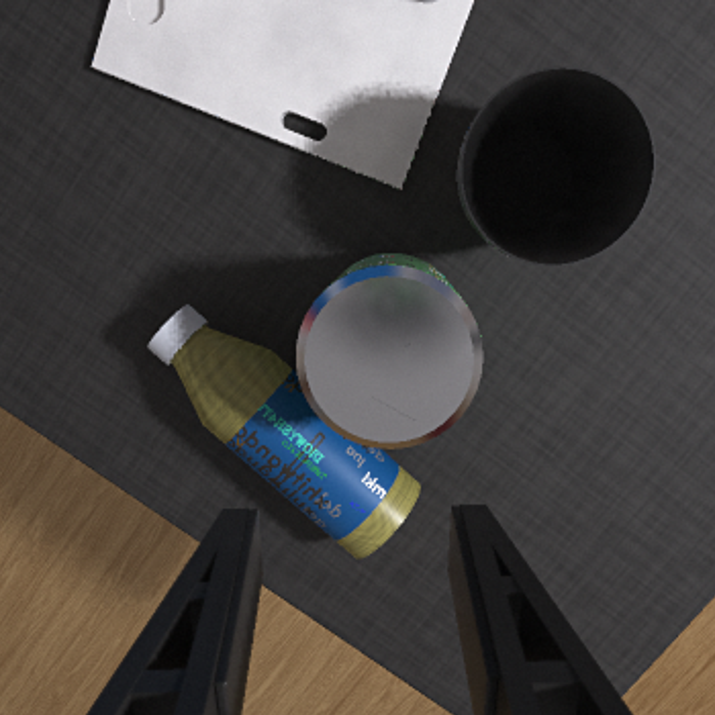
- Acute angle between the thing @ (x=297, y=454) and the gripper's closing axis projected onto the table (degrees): 43
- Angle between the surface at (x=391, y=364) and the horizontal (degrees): 0
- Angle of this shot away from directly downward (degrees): 11
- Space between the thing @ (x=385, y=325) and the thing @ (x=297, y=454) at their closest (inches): 0.5
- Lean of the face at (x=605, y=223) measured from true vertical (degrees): 5
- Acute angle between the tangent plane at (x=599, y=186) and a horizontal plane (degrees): 79
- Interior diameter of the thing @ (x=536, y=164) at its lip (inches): 2.9
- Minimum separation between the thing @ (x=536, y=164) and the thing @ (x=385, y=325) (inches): 0.9
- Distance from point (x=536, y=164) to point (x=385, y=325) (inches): 5.7
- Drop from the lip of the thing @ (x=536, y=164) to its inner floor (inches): 3.3
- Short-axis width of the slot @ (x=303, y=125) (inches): 0.4
